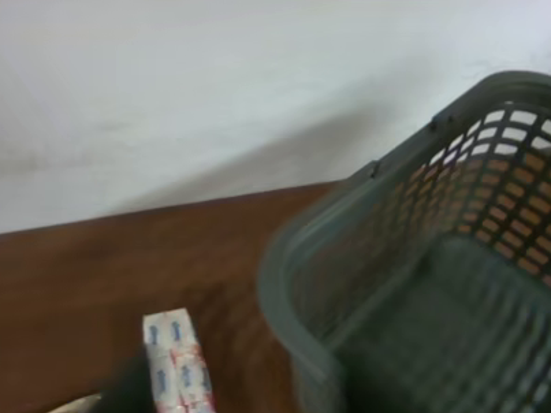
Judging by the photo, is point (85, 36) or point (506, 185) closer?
point (85, 36)

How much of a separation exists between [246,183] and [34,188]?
1.012 feet

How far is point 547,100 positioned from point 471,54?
14.8cm

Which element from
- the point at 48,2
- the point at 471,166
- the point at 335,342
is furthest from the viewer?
the point at 471,166

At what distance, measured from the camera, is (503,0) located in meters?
0.573

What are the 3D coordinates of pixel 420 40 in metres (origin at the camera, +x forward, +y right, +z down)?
(0.587, 0.190, -0.218)

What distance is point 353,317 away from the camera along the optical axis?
564 millimetres

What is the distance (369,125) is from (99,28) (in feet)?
1.309

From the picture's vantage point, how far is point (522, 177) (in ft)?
1.896

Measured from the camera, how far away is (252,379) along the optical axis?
540 millimetres

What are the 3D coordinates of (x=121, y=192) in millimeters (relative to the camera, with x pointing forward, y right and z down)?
(657, -231, -21)

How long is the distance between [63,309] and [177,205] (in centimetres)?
22.6

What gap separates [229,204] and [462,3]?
0.430m

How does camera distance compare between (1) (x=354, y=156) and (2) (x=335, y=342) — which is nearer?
(2) (x=335, y=342)

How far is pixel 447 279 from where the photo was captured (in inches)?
24.12

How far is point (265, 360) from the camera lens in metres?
0.556

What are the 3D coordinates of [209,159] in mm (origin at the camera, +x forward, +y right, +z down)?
(653, -97, -69)

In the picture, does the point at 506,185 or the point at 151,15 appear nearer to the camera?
the point at 151,15

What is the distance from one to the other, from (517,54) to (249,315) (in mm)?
534

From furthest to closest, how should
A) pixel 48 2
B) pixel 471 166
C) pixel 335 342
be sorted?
pixel 471 166 > pixel 335 342 > pixel 48 2

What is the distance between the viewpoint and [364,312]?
0.571 meters

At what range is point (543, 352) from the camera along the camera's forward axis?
550 millimetres

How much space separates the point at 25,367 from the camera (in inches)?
21.03
